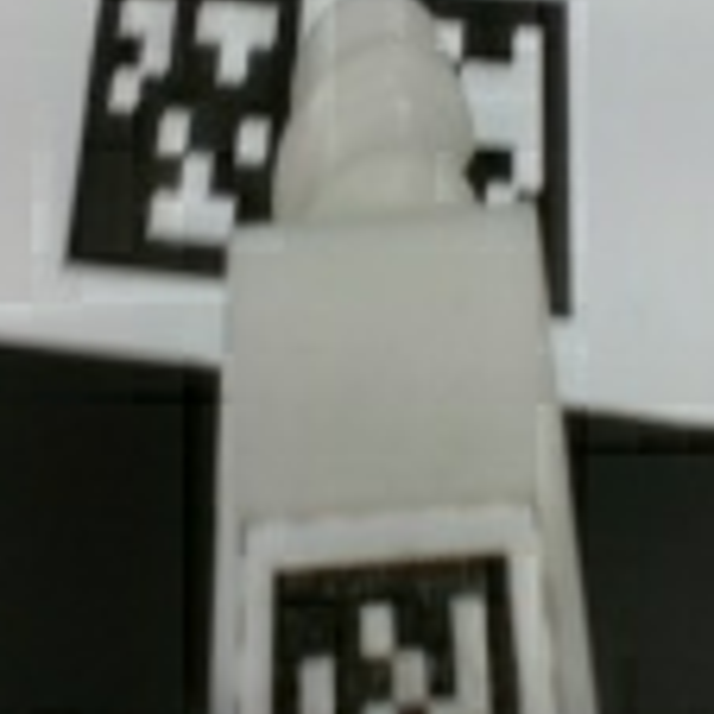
The point at (x=116, y=704) or the point at (x=167, y=41): which one is farther away from the camera?
the point at (x=167, y=41)
Need depth of the point at (x=211, y=9) from the camera.
22.9 cm
how far away is the point at (x=628, y=319) from the camera in this shot
20.6 cm
Give the depth of the point at (x=236, y=154) relative to the camera.
21.9 cm
Report the depth value at the point at (x=584, y=293).
20.8 cm
What distance is the point at (x=685, y=445) from the camera at?
20.0 cm
